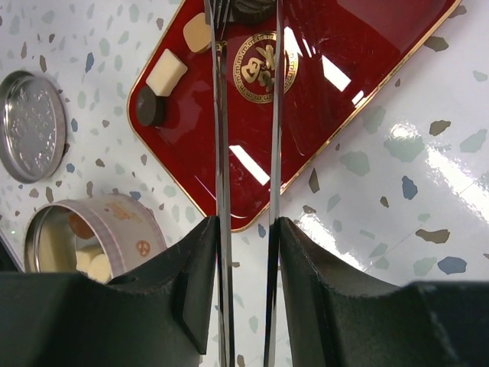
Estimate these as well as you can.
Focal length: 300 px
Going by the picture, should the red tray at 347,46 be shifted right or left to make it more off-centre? right
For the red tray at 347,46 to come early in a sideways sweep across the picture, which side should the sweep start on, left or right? right
